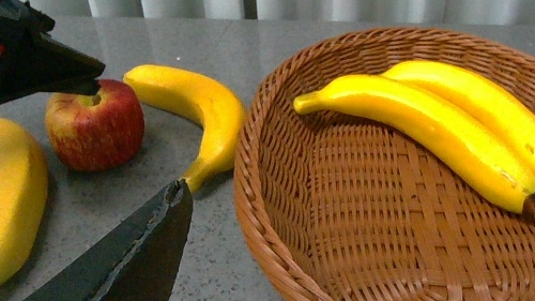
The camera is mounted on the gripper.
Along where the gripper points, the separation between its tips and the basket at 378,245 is 10.8 centimetres.
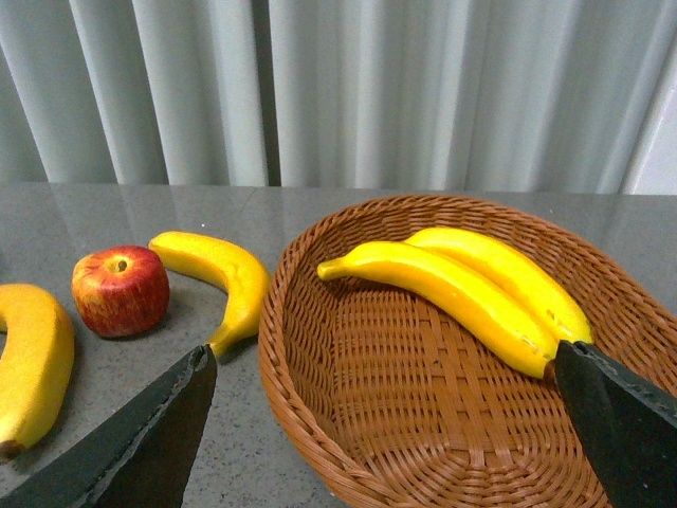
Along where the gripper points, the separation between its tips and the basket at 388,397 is 11.9 centimetres.
